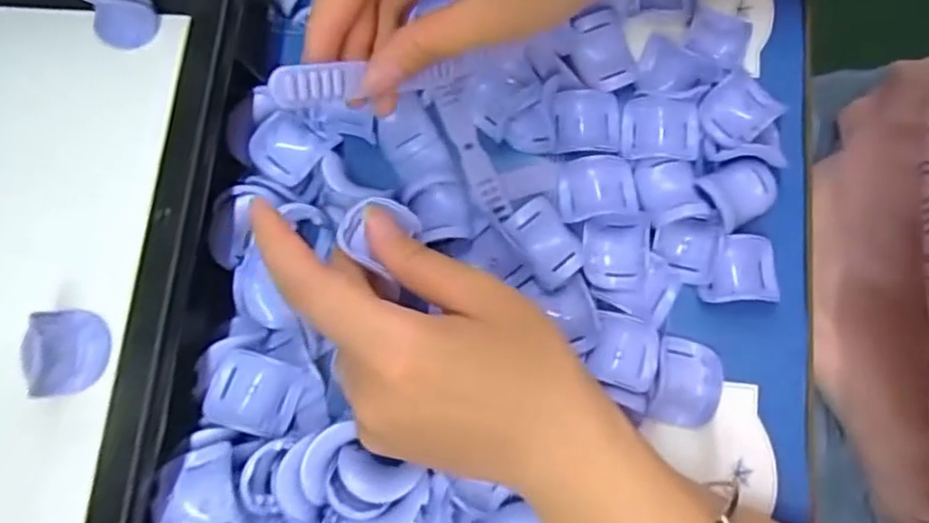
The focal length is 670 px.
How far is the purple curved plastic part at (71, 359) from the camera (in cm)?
30.2
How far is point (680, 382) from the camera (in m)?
0.30
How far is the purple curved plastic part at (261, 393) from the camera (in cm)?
29.3
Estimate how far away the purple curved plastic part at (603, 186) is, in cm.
32.2
